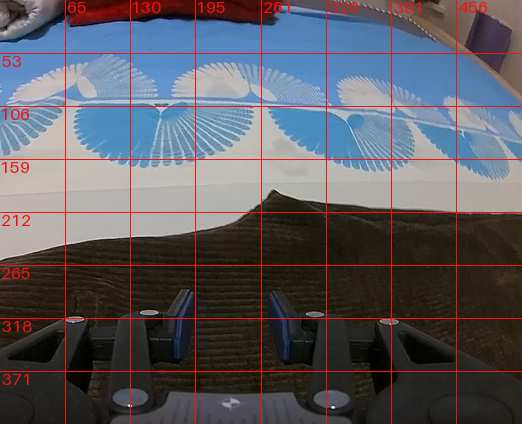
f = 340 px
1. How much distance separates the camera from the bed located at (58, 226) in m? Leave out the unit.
0.320
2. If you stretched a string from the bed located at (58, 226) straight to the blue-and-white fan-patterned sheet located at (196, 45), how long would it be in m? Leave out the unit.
0.530
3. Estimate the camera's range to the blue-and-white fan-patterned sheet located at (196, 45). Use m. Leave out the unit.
0.682
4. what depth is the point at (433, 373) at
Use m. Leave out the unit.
0.065
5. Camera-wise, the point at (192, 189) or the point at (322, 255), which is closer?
point at (322, 255)
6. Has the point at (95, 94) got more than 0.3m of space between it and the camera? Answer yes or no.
yes
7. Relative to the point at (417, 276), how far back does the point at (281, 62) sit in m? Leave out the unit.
0.345
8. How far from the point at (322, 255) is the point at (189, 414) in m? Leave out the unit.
0.275
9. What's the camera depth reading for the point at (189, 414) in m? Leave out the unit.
0.055
